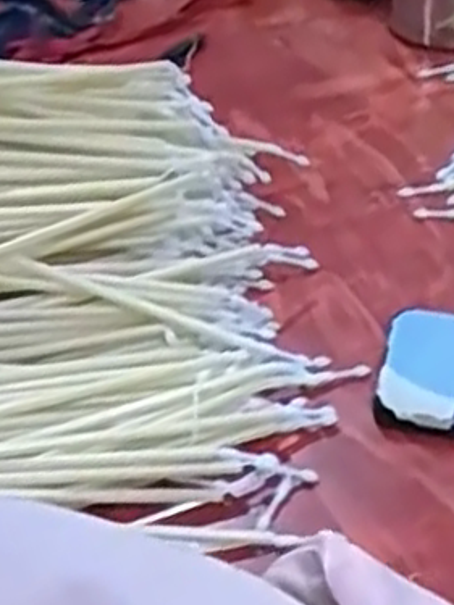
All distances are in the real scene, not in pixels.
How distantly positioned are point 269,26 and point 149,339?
413mm

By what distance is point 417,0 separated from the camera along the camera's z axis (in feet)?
2.59

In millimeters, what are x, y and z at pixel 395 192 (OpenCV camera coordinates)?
(106, -69, 636)

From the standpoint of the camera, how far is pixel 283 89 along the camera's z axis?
76.4cm

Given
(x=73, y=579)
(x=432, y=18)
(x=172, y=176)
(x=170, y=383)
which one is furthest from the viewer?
(x=432, y=18)

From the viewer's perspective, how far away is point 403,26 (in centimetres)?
80.6

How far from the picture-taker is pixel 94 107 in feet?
1.88

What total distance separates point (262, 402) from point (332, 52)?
1.312 ft

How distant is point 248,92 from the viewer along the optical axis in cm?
76.0

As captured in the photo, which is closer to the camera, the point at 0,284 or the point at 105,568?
the point at 105,568

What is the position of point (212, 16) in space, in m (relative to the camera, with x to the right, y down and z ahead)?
(-0.012, -0.238, 0.844)

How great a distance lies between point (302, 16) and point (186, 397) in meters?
0.48

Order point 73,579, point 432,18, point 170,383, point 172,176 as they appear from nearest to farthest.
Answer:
point 73,579
point 170,383
point 172,176
point 432,18

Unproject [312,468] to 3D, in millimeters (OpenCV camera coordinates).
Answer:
(40, 77, 472)

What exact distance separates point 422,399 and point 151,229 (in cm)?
16.6

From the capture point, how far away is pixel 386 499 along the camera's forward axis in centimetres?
45.7

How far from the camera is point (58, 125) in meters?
0.55

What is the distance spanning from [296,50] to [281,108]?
9.8 centimetres

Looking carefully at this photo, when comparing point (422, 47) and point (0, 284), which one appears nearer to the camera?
point (0, 284)

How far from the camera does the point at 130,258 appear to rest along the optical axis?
21.19 inches

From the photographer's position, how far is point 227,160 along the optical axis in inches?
24.05

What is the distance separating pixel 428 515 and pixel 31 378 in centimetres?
19.2
